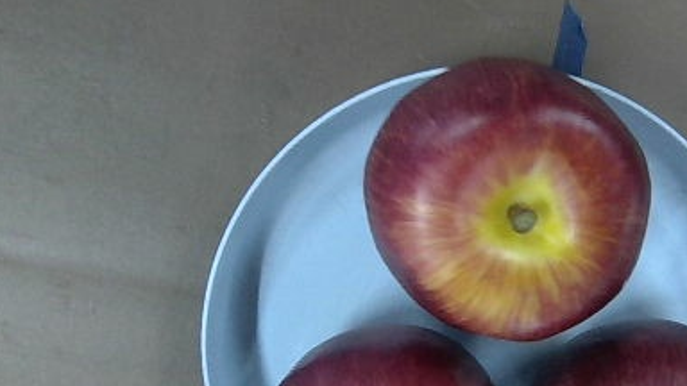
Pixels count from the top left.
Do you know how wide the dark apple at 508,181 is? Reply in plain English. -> The width of the dark apple at 508,181 is 7.6 cm.
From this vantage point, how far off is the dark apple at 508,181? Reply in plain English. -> The image puts the dark apple at 508,181 at a depth of 20.7 cm.
